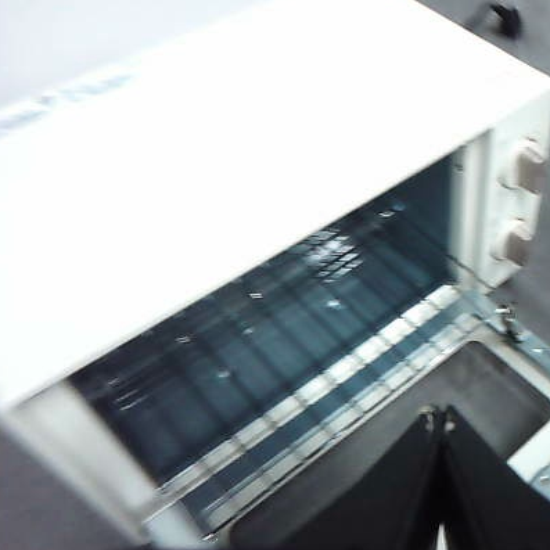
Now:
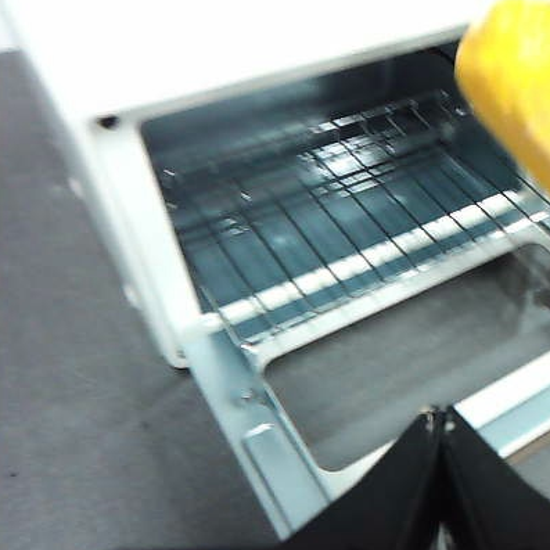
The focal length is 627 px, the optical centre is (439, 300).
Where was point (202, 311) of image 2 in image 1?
[154, 486]
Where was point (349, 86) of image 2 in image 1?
hidden
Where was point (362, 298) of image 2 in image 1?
[314, 434]
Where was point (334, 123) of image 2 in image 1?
hidden
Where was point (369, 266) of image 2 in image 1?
[316, 397]
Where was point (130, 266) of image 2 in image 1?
[78, 489]
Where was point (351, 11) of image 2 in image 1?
[259, 200]
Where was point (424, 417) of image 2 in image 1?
on the gripper
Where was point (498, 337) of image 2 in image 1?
hidden
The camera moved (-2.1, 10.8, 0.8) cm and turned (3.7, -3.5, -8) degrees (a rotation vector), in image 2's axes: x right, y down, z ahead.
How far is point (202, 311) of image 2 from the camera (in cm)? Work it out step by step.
Same point in image 1: (154, 486)
Lens distortion: small
With the camera's turn undone = (154, 486) rotated by (-3.7, 3.5, 8) degrees = (169, 486)
Shift in y = 486 - 311 = 175 px
Pixels from centre = 486 - 300 = 186 px
Depth = (focal length · move down - pixels from centre · move ahead) / shift = (627 · 10.8 - 186 · 0.8) / 175 = (6771.6 - 148.8) / 175 = 6622.8 / 175 = 37.8 cm
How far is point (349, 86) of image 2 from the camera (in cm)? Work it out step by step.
Same point in image 1: hidden, so can't triangulate
Depth by eye ≈ 56.7 cm
